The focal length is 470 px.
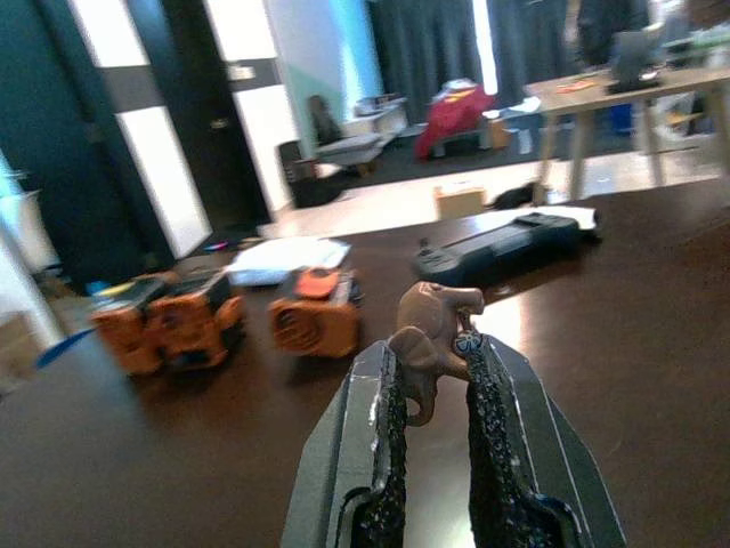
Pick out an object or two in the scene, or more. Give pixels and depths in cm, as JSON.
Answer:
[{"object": "small brown elephant-shaped key fob", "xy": [430, 344], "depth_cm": 10.5}]

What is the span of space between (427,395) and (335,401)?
2.5 centimetres

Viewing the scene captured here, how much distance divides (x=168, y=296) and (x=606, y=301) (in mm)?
440

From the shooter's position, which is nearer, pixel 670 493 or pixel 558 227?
pixel 670 493

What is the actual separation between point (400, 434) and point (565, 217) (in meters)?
0.54

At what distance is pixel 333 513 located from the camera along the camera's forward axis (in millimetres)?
65

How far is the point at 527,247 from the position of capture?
1.751ft

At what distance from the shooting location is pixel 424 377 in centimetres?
10.3

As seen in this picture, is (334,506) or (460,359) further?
(460,359)

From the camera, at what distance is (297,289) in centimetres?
45.6

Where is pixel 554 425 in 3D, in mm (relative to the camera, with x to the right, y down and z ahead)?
(30, 25, 75)

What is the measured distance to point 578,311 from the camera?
452mm

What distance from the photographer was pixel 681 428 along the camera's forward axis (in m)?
0.30

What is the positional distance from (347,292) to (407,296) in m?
0.34

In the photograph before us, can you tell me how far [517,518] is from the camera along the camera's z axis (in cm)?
6.4

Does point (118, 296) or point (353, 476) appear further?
point (118, 296)

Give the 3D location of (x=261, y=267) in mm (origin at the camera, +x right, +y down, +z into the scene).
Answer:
(-151, -7, 657)

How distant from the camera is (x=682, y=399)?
324 mm
